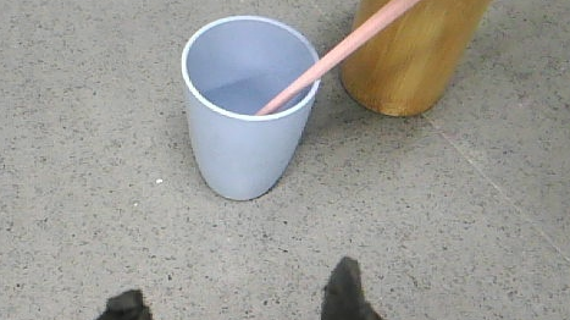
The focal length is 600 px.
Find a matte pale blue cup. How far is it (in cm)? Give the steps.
Location: (239, 60)
Endpoints: (247, 17), (256, 196)
Apparent size = sqrt((256 - 247)**2 + (196 - 17)**2) = 179 px
Actual size ~ 11.5 cm
Distance from the camera = focal length * actual size / apparent size = 600 * 11.5 / 179 = 38.5 cm
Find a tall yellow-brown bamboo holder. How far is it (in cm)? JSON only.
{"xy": [399, 73], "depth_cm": 42.6}
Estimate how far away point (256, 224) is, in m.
0.40
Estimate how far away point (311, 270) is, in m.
0.39
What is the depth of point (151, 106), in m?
0.45
